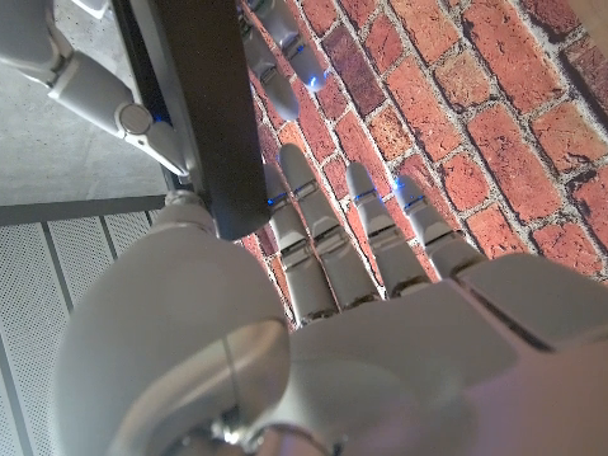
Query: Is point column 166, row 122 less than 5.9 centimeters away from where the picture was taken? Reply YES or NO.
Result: NO
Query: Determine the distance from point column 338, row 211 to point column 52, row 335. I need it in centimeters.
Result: My estimate is 114.9 centimeters.
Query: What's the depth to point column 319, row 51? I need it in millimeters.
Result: Maybe 626 millimeters.
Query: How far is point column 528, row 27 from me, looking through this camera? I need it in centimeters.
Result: Roughly 41.2 centimeters from the viewpoint.
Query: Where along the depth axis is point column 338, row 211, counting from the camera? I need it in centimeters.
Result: Depth: 64.7 centimeters.
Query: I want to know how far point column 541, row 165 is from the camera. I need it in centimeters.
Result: I'd say 41.9 centimeters.
